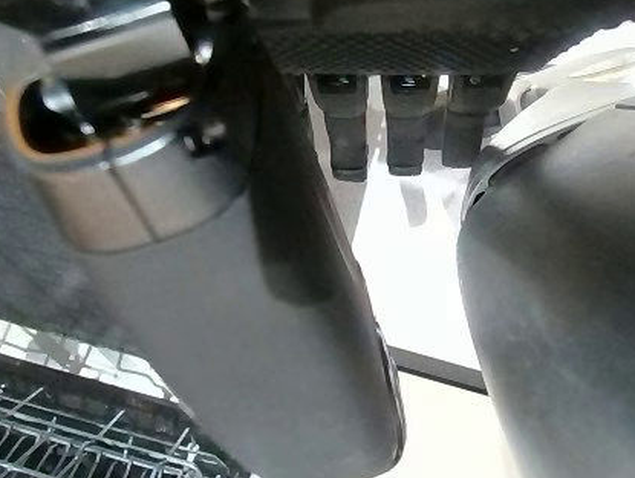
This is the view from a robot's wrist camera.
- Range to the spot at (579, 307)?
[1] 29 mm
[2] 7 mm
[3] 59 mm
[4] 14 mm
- 3
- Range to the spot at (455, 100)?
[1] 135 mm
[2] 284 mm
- 1
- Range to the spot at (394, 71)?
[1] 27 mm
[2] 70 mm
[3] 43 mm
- 2
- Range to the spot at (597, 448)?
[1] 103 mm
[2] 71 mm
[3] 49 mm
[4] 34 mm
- 3
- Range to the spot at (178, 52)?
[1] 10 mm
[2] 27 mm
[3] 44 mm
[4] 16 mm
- 3
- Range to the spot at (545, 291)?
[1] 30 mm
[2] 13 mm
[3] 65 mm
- 3
